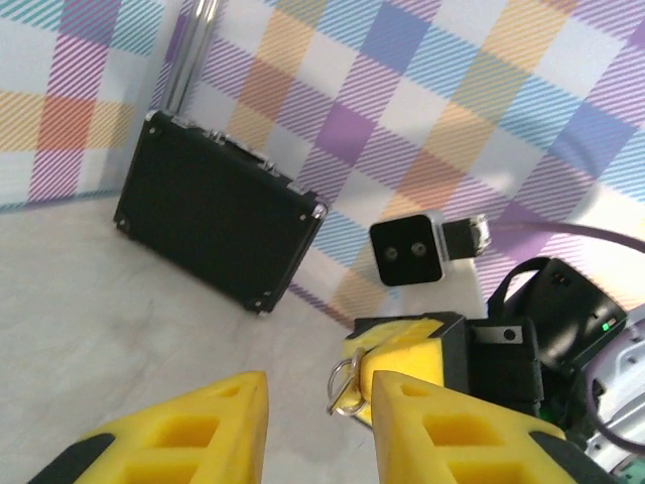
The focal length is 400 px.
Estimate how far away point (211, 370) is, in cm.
49.7
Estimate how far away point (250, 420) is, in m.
0.070
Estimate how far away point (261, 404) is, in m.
0.082
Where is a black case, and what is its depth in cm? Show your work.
Pixel: (205, 201)
Edges: (133, 157), (300, 260)
Span in pixels = sqrt((300 - 133)^2 + (260 - 157)^2) = 196 px
Real span ≈ 29.4 cm
Distance = focal length * real span / span in pixels = 400 * 29.4 / 196 = 60.0 cm
